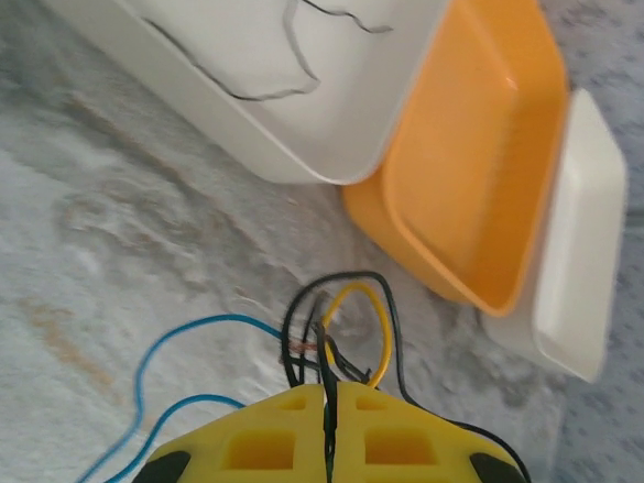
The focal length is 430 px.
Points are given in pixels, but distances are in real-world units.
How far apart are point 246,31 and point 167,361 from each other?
242mm

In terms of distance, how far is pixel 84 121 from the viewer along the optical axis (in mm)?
253

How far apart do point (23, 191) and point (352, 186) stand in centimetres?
22.5

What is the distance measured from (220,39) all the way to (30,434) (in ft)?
0.90

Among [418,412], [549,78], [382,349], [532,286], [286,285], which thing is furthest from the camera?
[549,78]

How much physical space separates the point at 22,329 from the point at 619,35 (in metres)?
0.67

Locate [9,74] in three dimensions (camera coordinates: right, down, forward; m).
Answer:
(-0.167, -0.090, 0.230)

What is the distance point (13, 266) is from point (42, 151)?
0.07 meters

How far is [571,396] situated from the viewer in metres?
0.76

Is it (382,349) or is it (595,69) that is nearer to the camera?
(382,349)

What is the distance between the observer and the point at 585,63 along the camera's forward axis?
571mm

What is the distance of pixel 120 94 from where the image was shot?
0.27m

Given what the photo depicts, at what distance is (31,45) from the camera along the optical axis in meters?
0.24

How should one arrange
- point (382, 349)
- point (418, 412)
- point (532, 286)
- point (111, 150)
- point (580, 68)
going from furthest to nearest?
point (580, 68), point (532, 286), point (382, 349), point (111, 150), point (418, 412)

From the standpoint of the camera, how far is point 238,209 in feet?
1.05

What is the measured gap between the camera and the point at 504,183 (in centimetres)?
53.2

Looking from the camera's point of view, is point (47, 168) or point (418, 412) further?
point (47, 168)

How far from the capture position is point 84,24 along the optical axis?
0.754 feet

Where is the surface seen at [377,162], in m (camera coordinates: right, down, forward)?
(0.039, -0.056, 0.305)

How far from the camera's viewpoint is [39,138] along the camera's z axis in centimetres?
23.9

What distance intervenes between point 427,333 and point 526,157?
0.25m

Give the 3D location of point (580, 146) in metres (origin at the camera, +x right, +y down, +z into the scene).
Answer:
(0.407, -0.149, 0.674)

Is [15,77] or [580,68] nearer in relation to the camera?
[15,77]
